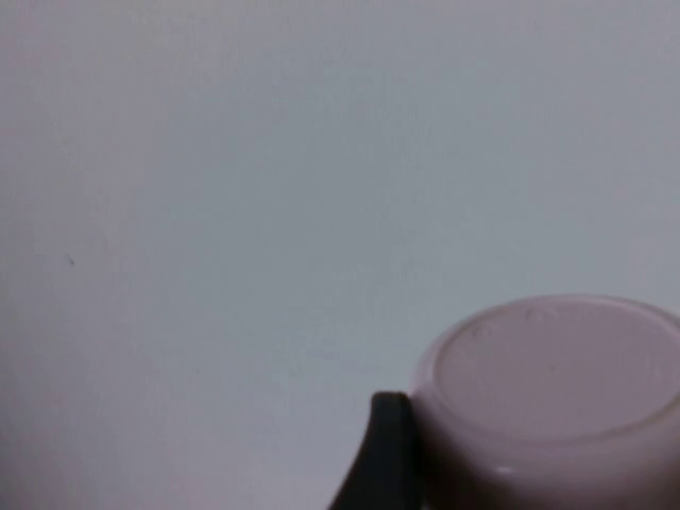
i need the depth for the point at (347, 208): 35.6 centimeters.
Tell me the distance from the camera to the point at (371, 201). 34.9 centimeters.
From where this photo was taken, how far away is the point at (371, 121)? 34.0 centimeters.
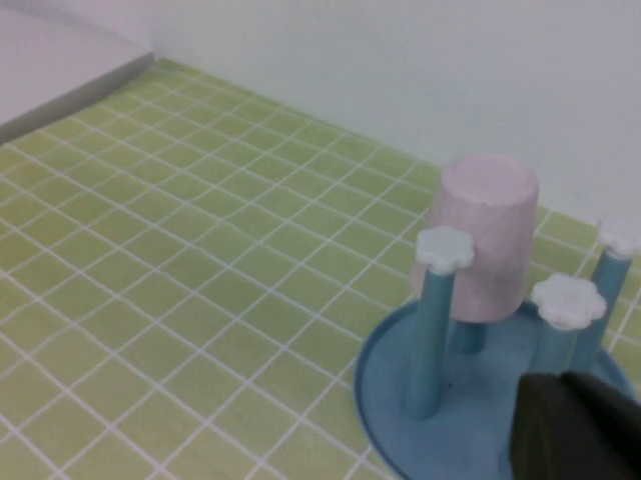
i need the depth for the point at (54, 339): 46.6 centimeters.
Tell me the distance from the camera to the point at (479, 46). 54.7 centimeters.
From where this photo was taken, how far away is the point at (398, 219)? 57.1 centimeters.
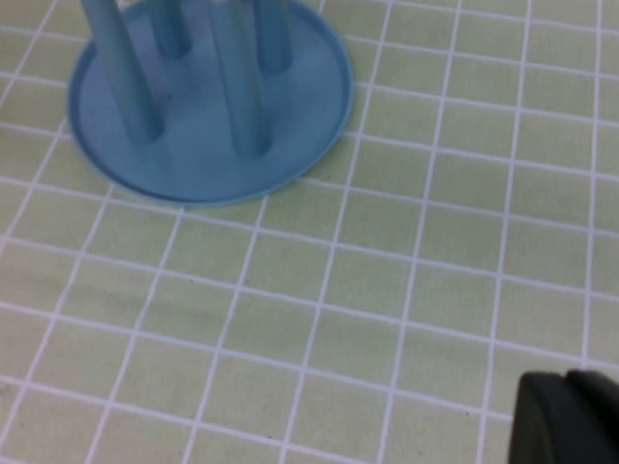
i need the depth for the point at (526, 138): 44.3 centimeters.
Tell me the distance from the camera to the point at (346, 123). 44.8 centimeters.
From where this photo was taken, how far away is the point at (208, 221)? 41.3 centimeters.
